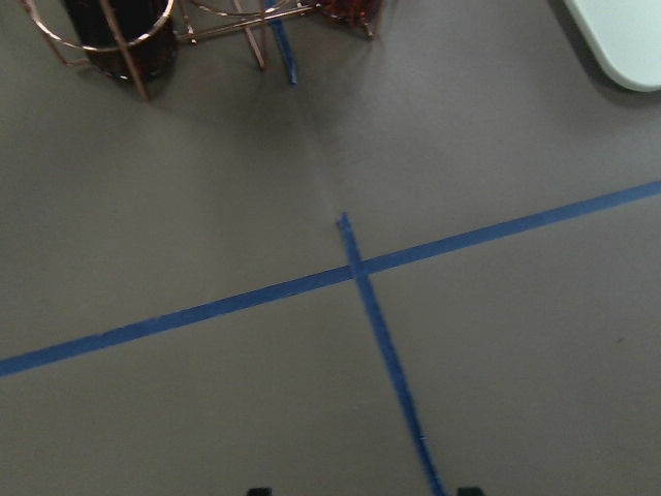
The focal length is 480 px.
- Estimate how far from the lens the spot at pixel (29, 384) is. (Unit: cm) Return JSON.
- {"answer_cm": 28.8}
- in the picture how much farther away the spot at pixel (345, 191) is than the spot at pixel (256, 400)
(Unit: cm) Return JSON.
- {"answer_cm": 4.7}
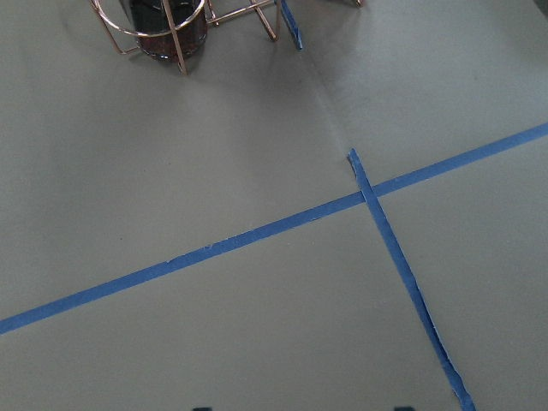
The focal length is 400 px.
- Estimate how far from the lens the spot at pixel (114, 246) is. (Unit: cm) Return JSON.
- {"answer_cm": 31.8}
